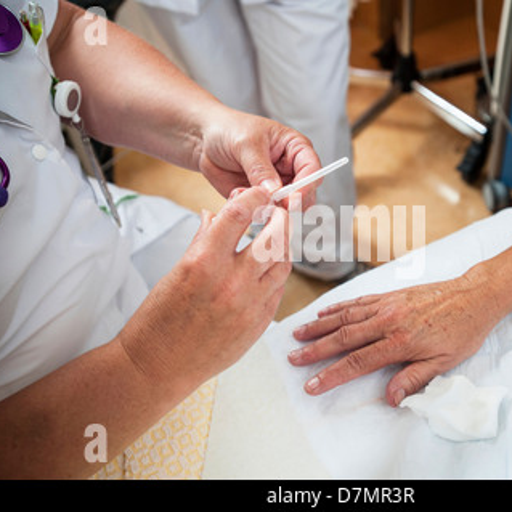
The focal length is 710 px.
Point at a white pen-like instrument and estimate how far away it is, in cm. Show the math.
Pixel: (308, 180)
Opposite edges: (273, 198), (349, 159)
Apparent span = sqrt((349 - 273)^2 + (198 - 159)^2) = 85 px
Real span ≈ 6.4 cm
Distance from the camera = focal length * real span / apparent span = 710 * 6.4 / 85 = 53.5 cm
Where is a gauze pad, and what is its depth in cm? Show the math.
Pixel: (458, 408)
Opposite edges: (403, 400), (496, 414)
Apparent span = sqrt((496 - 403)^2 + (414 - 400)^2) = 94 px
Real span ≈ 7.5 cm
Distance from the camera = focal length * real span / apparent span = 710 * 7.5 / 94 = 56.6 cm
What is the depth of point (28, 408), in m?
0.528
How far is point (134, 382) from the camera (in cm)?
53.1
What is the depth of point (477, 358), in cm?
61.5
